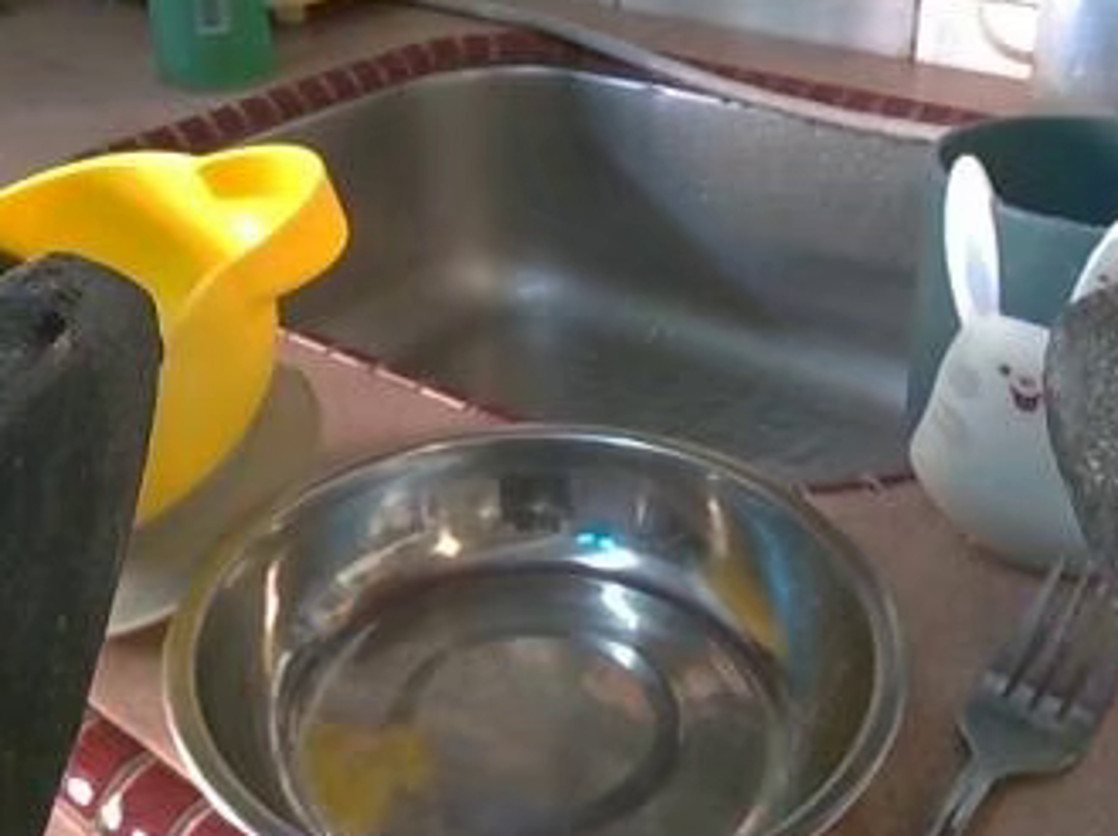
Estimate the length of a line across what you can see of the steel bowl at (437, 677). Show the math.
Real span: about 14.4 cm
Edges: (168, 677), (902, 677)
Apparent span = 902 - 168 = 734 px
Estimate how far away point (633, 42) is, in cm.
77.0
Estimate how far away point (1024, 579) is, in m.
0.331
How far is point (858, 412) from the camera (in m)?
0.687
